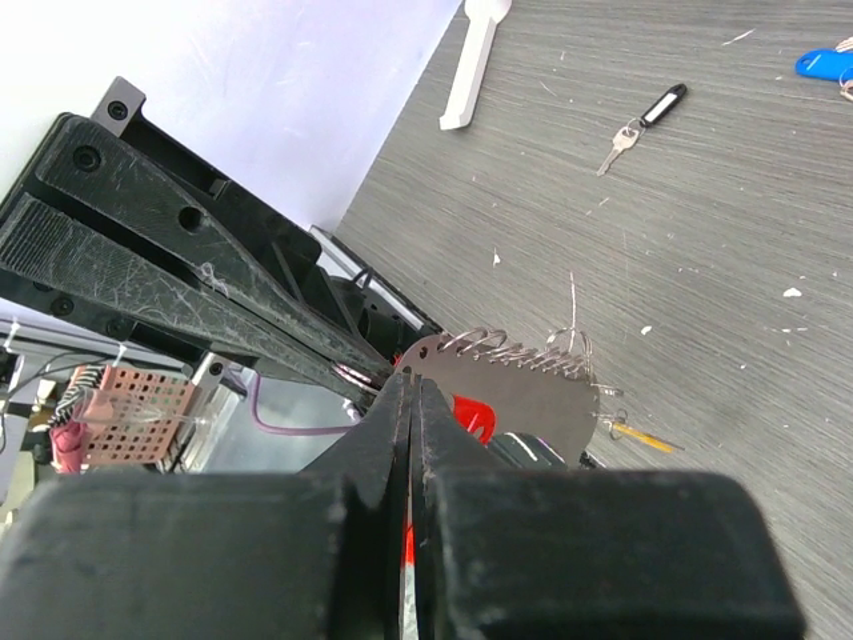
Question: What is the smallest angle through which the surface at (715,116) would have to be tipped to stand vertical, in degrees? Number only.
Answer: 90

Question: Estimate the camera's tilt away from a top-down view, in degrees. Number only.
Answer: 46

